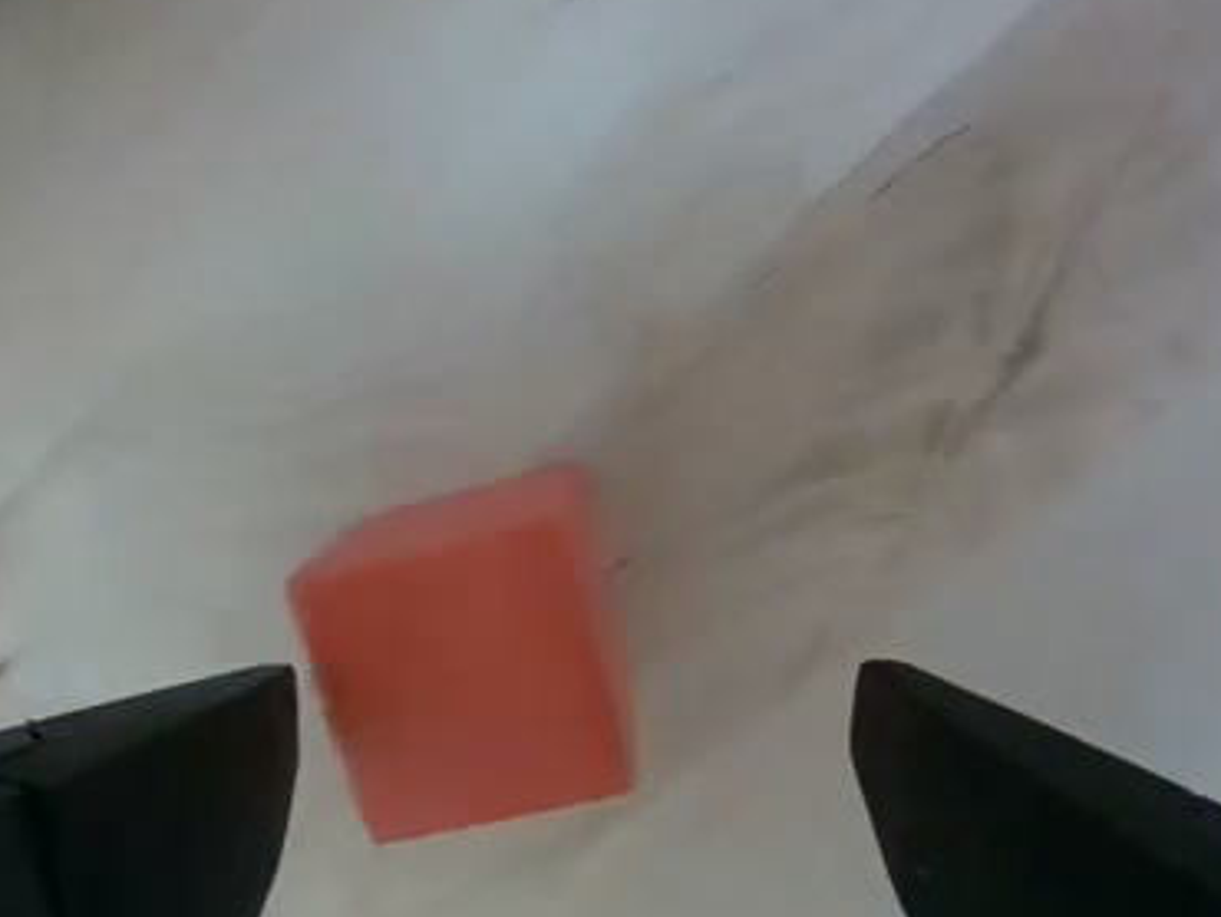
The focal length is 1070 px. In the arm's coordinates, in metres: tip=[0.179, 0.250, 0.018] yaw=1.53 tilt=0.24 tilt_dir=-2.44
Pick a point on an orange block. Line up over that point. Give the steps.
Orange block: pixel (450, 611)
Going straight down, the gripper lands at: (578, 714)
Offset right in the image ~ -0.012 m
Offset up in the image ~ 0.011 m
Image right, in the arm's axes = (cos(yaw), sin(yaw)) = (cos(1.53), sin(1.53)) = (0.041, 0.999)
Image up, in the arm's axes = (-sin(yaw), cos(yaw)) = (-0.999, 0.041)
Move = offset right * image right + offset up * image up = -0.012 * (0.041, 0.999) + 0.011 * (-0.999, 0.041) = (-0.011, -0.012) m
New position = tip + move = (0.179, 0.250) + (-0.011, -0.012) = (0.168, 0.238) m
Length of the move = sqrt((-0.011)**2 + (-0.012)**2) = 0.016 m
Lined up to begin with (within 0.02 m)? 0.016 < 0.02, so yes
